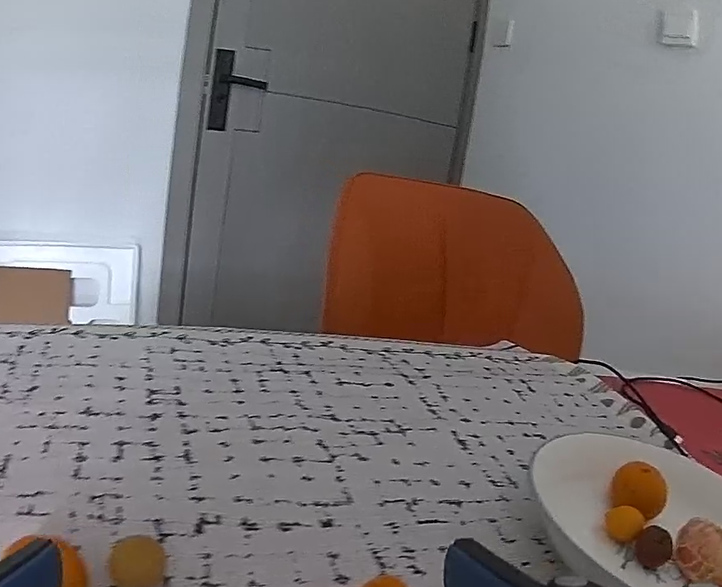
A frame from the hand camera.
**So how far away from us is point [144, 228] in this picture in metres?**
roughly 1.66 meters

**Which is the closer of the two, point [206, 581] or point [223, 221]?**
point [206, 581]

**Point [386, 25] vs point [142, 347]: how much deeper into the scene is the first in metres?**
roughly 1.23 meters

**So how much further back is point [498, 190] than point [65, 44], then in metres?**
roughly 0.29 meters

**How far is point [386, 25] to point [144, 228] in metres?**
roughly 0.93 meters

**what's the real distance point [498, 190] to point [142, 347]
[metres]**
roughly 1.41 meters

**Measure how far point [65, 44] and point [206, 581] are from each other. [metres]**
roughly 1.61 meters

